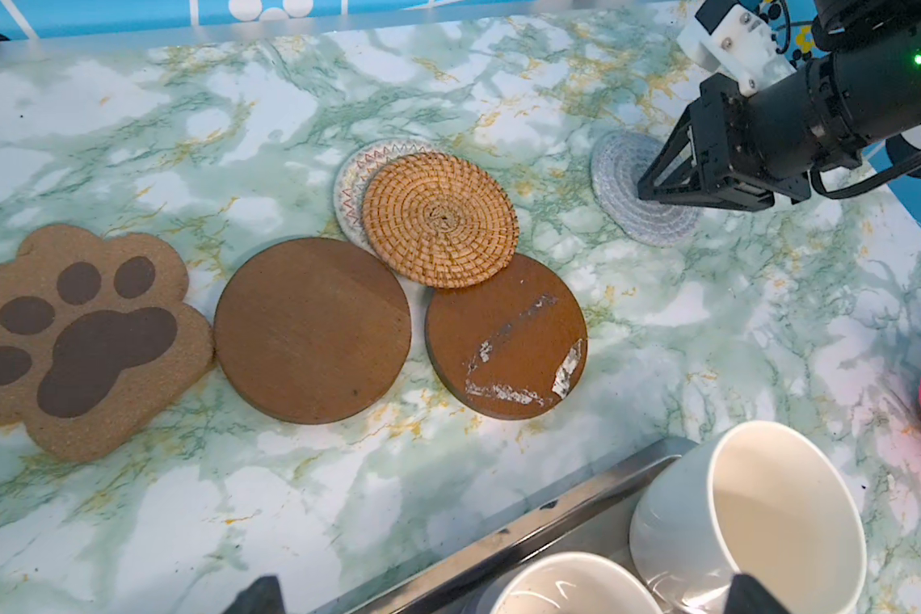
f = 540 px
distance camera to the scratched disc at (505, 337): 35 cm
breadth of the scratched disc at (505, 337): 11 cm
